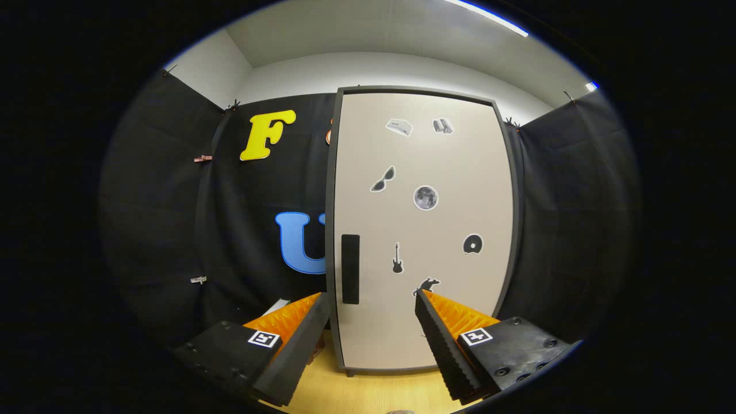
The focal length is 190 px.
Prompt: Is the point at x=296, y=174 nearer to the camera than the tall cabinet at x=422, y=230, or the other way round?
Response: the tall cabinet at x=422, y=230

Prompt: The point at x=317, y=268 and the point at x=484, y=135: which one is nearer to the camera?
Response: the point at x=484, y=135

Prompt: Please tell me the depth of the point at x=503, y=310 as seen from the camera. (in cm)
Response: around 81.6 centimetres

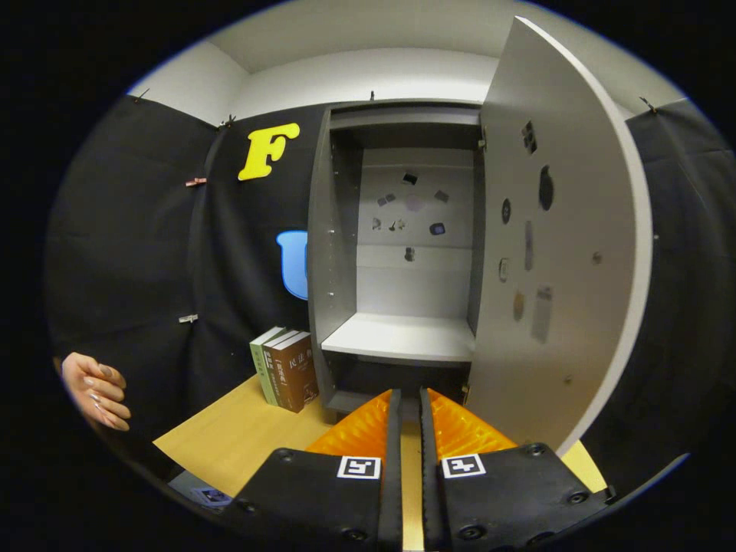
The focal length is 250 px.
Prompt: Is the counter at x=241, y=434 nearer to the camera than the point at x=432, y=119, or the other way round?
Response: the point at x=432, y=119

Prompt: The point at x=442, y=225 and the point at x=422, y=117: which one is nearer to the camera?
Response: the point at x=422, y=117

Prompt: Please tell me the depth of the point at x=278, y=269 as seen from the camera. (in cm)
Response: around 95.1 centimetres

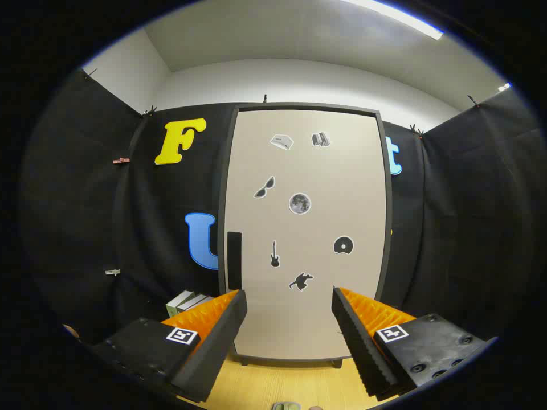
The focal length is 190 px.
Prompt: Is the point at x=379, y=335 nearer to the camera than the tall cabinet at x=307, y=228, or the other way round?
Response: the point at x=379, y=335

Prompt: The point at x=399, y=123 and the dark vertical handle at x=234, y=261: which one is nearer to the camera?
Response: the dark vertical handle at x=234, y=261

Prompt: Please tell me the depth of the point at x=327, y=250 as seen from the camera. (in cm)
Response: around 36.6 centimetres

